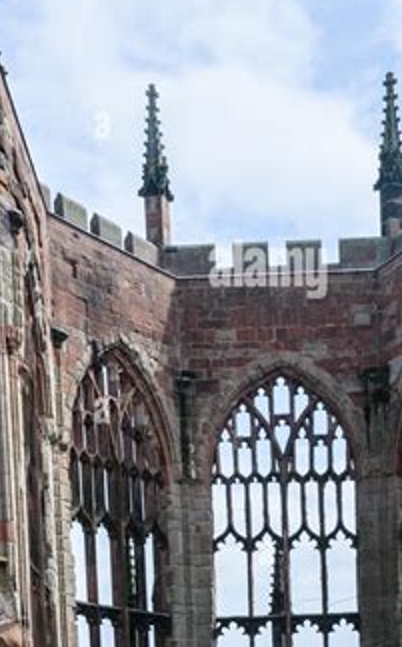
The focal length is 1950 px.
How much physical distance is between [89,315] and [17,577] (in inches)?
279

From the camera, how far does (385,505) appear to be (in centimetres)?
3198

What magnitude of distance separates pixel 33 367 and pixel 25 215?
7.18 feet

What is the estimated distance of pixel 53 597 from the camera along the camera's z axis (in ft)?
89.3

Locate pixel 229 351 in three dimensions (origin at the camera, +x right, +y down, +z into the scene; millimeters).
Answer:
(469, 468, 32691)

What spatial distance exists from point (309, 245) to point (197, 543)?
5.40m

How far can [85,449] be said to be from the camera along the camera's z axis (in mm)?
29847

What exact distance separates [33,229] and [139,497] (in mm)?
6134

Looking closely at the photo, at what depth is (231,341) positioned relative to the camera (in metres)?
32.8

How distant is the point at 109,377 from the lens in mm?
31007

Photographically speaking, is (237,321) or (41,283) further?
(237,321)

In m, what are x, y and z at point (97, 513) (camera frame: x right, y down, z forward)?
(-1.60, 2.92, 30.14)

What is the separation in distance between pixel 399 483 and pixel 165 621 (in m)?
4.42

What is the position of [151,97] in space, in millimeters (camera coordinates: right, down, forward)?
(-876, -3964, 34325)

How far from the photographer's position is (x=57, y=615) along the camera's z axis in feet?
89.9

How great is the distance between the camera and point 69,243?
29474 millimetres

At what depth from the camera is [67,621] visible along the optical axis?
1106 inches

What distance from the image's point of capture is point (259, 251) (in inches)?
1301

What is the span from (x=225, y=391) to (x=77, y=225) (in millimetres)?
4435

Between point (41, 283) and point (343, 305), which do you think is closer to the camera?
point (41, 283)
